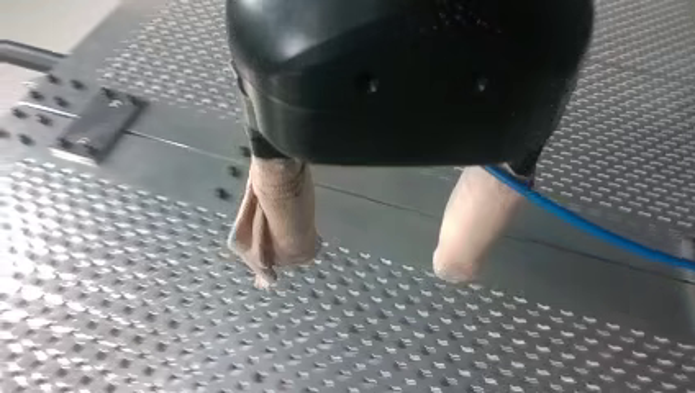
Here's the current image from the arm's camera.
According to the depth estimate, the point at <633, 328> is 16.9 in from the camera.
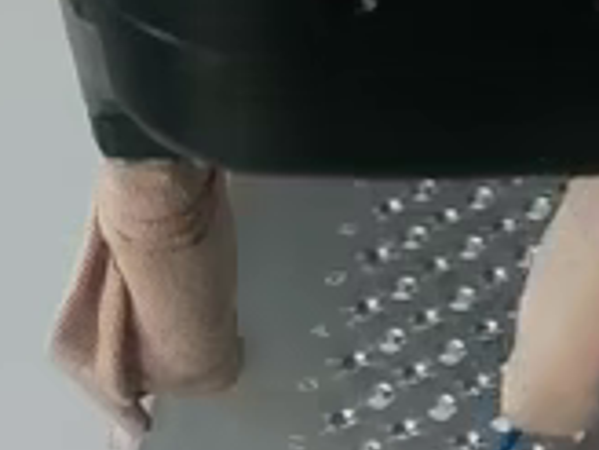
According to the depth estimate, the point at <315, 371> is 14.0 in from the camera.
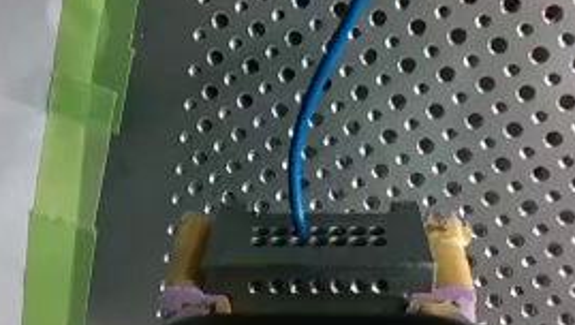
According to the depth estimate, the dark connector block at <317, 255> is 4.4 in from the camera.
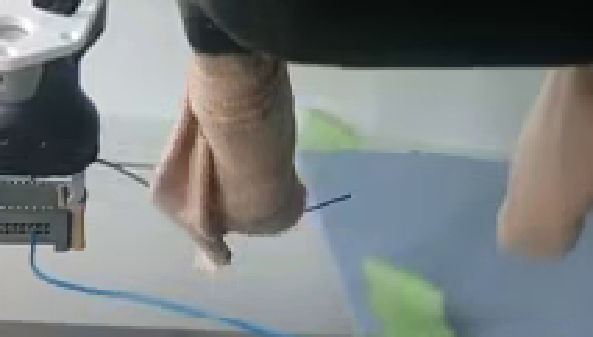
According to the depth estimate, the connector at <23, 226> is 18.7 in from the camera.
